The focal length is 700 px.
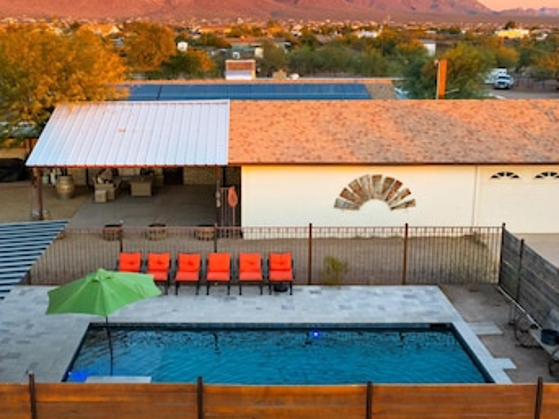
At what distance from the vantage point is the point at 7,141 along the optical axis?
27.0 metres

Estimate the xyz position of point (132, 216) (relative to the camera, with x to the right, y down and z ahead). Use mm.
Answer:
(-5302, 235, 24976)

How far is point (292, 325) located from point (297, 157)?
7358 mm

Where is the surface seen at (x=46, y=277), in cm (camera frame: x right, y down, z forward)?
(-621, 183, 1825)

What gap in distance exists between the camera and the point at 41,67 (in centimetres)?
2695

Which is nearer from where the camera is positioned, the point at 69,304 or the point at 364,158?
the point at 69,304

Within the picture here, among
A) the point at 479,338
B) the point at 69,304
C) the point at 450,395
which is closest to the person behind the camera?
the point at 450,395

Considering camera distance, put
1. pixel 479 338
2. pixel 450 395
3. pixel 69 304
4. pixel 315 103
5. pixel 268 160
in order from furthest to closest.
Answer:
pixel 315 103 > pixel 268 160 > pixel 479 338 > pixel 69 304 > pixel 450 395

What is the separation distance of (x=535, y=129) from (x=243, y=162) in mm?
10039

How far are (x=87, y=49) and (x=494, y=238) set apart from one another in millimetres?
17773

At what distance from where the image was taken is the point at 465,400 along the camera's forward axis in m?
9.29

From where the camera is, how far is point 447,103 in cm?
2558

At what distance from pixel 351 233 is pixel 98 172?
12.4 metres

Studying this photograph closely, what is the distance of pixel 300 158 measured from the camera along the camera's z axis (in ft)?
70.9

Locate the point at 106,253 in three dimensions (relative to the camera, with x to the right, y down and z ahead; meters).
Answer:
(-5.08, 1.29, 20.26)

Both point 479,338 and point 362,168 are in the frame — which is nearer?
point 479,338

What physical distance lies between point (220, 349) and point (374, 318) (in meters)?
3.62

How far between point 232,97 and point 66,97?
8590 mm

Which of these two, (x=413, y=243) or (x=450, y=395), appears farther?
(x=413, y=243)

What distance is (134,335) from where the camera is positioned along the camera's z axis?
15394mm

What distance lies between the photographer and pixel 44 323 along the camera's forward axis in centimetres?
1528

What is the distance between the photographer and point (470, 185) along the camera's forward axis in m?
22.5

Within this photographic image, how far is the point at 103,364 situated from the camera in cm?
1385
